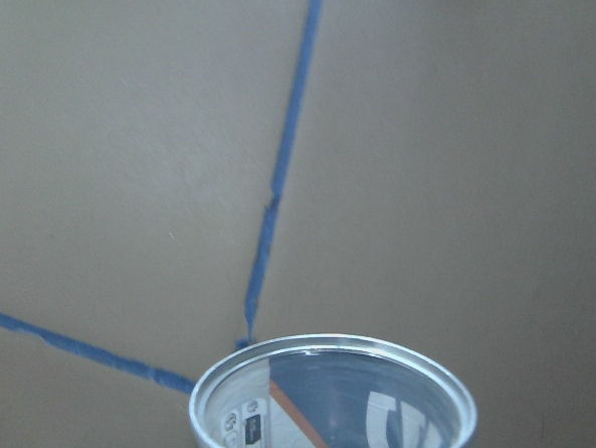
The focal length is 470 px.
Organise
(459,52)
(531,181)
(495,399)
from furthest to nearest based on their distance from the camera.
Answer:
(459,52) → (531,181) → (495,399)

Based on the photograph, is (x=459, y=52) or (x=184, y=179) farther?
(x=184, y=179)

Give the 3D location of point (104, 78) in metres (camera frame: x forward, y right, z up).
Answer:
(0.437, -0.183, 0.137)

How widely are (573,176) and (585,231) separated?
3.5 centimetres

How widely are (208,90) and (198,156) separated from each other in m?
0.061

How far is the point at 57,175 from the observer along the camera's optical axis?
421 millimetres

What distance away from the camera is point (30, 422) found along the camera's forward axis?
0.358 metres

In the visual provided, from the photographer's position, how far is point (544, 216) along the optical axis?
0.951ft

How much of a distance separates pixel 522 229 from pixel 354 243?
105 millimetres

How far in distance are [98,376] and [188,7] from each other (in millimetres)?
329

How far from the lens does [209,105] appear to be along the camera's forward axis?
392mm

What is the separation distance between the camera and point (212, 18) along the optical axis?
1.373 ft

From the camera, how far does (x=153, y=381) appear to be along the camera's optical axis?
0.337 meters

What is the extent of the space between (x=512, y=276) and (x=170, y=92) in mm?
309

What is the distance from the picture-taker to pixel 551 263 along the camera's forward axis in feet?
0.921

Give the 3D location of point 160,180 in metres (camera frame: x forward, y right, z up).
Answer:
(0.386, -0.114, 0.036)

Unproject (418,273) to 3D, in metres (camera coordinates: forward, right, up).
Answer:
(0.302, 0.077, -0.032)

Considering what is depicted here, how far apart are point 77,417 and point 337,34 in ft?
1.166

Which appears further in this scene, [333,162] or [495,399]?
[333,162]

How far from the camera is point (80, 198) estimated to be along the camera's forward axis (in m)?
0.406

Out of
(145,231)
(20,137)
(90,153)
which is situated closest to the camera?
(145,231)

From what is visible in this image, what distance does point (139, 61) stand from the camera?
43.0 centimetres

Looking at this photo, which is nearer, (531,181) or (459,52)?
(531,181)
